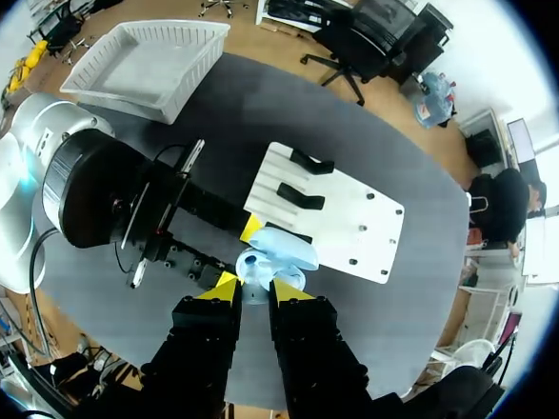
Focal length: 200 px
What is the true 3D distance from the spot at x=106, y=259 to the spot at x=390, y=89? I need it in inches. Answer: approx. 87.1 in
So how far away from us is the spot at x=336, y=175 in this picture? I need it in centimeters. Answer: approx. 33.6 cm
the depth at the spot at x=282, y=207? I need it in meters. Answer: approx. 0.307 m
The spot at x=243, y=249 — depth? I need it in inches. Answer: approx. 11.5 in
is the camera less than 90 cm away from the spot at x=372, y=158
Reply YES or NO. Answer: YES
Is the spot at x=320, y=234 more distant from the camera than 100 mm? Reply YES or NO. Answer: YES
